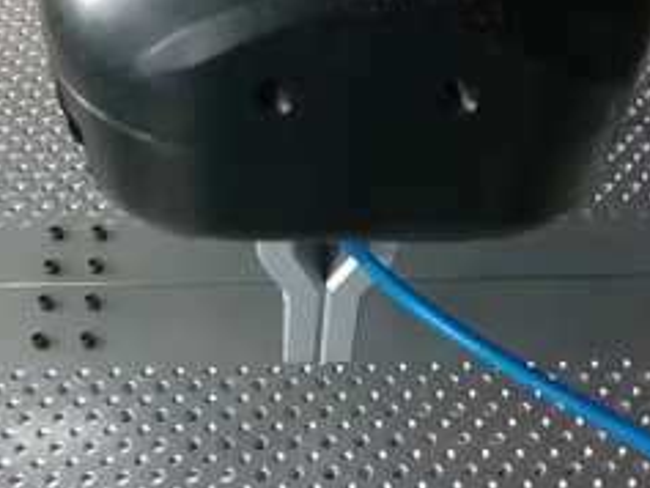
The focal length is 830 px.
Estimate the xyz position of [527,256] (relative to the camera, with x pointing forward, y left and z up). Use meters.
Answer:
(0.588, -0.139, -0.009)

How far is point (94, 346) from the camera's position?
518mm

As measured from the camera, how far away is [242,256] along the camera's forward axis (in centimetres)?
57.2

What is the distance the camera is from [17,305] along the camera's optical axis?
53.4 centimetres

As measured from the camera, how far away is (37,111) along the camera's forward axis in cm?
65.2

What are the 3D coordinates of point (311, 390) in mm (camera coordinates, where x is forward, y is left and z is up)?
(508, 8, -90)

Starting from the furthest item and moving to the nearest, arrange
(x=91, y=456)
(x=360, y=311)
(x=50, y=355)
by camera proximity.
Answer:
1. (x=360, y=311)
2. (x=50, y=355)
3. (x=91, y=456)

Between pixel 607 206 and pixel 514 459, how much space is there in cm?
22.2

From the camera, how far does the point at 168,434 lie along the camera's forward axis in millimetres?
482

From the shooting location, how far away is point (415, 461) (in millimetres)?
483

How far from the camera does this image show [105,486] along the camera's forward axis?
18.08 inches

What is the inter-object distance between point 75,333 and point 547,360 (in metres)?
0.301

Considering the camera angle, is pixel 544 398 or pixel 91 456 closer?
pixel 91 456

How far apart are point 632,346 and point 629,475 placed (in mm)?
91

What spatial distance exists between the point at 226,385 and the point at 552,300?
0.734 feet

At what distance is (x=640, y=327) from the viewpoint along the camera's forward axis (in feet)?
1.822

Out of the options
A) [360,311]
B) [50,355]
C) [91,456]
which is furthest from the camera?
[360,311]

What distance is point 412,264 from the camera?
1.894 feet

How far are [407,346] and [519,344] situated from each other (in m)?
0.072

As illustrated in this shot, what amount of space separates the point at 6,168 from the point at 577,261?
416 millimetres

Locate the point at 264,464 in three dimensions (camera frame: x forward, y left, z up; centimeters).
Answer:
(47.4, 3.5, -12.8)

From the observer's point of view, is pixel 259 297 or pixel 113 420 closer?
pixel 113 420

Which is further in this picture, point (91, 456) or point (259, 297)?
point (259, 297)
